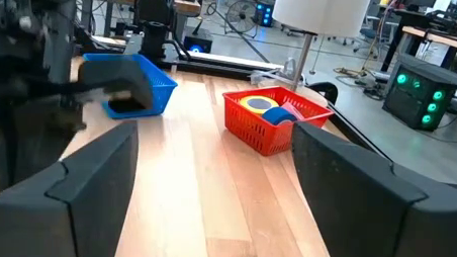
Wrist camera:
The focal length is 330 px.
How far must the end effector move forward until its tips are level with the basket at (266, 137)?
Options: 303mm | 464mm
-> 303mm
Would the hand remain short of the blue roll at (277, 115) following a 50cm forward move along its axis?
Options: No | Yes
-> No
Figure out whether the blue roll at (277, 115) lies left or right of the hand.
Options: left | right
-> right
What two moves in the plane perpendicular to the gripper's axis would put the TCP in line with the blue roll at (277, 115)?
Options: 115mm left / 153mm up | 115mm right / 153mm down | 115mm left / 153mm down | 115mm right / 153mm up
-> 115mm right / 153mm down
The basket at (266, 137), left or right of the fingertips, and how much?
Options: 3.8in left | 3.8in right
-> 3.8in right
